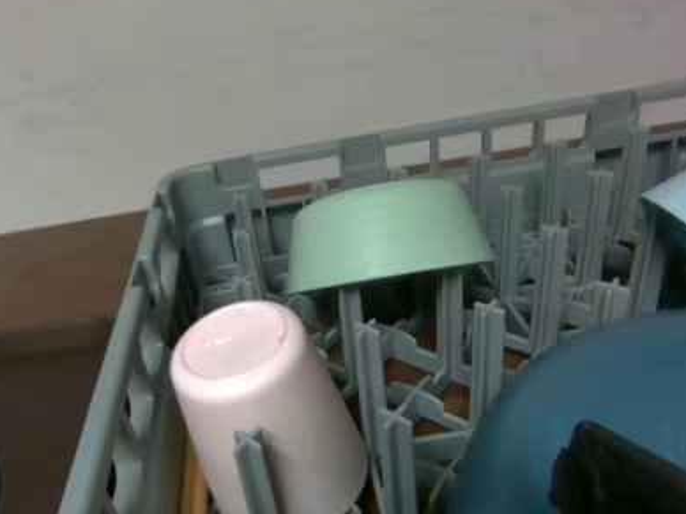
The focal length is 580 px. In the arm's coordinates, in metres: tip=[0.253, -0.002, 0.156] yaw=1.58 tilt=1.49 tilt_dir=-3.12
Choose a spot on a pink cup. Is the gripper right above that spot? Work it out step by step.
Pink cup: pixel (251, 382)
Spot straight below the gripper: below the picture
Error right in the picture ≈ -0.019 m
Error up in the picture ≈ 0.098 m
Picture right, in the arm's axes = (cos(yaw), sin(yaw)) = (cos(1.58), sin(1.58)) = (-0.009, 1.000)
Picture up, in the arm's axes = (-sin(yaw), cos(yaw)) = (-1.000, -0.009)
Move = error right · picture right + error up · picture up = -0.019 · (-0.009, 1.000) + 0.098 · (-1.000, -0.009) = (-0.098, -0.020) m
New position = tip + move = (0.253, -0.002) + (-0.098, -0.020) = (0.155, -0.022) m
Distance to move = √((-0.098)² + (-0.020)²) = 0.100 m
Lined up (within 0.02 m)? 0.100 ≥ 0.02, so no
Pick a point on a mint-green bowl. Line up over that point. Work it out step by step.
Mint-green bowl: pixel (389, 230)
Spot straight below the gripper: below the picture
Error right in the picture ≈ 0.049 m
Error up in the picture ≈ 0.192 m
Picture right, in the arm's axes = (cos(yaw), sin(yaw)) = (cos(1.58), sin(1.58)) = (-0.009, 1.000)
Picture up, in the arm's axes = (-sin(yaw), cos(yaw)) = (-1.000, -0.009)
Move = error right · picture right + error up · picture up = 0.049 · (-0.009, 1.000) + 0.192 · (-1.000, -0.009) = (-0.192, 0.047) m
New position = tip + move = (0.253, -0.002) + (-0.192, 0.047) = (0.061, 0.045) m
Distance to move = √((-0.192)² + 0.047²) = 0.198 m
Lined up to begin with (within 0.02 m)? 0.198 ≥ 0.02, so no
